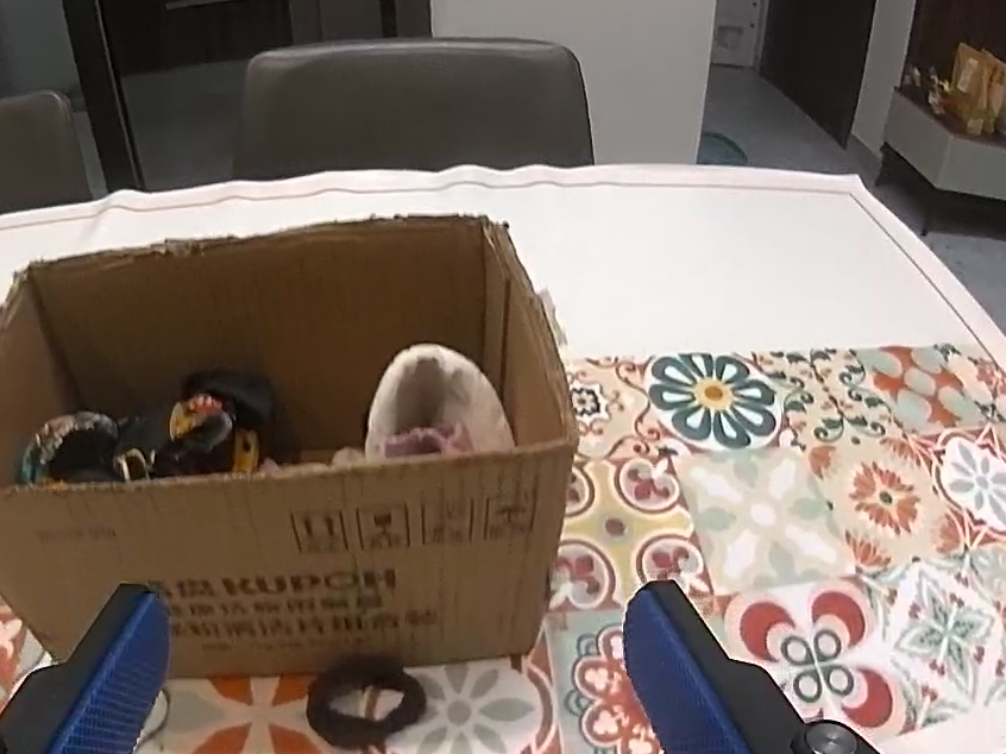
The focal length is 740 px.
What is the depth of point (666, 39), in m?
1.34
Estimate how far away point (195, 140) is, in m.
2.63
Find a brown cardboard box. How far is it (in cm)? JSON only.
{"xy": [420, 560], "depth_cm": 26.1}
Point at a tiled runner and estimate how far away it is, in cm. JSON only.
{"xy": [875, 522], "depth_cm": 36.9}
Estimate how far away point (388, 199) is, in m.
0.68
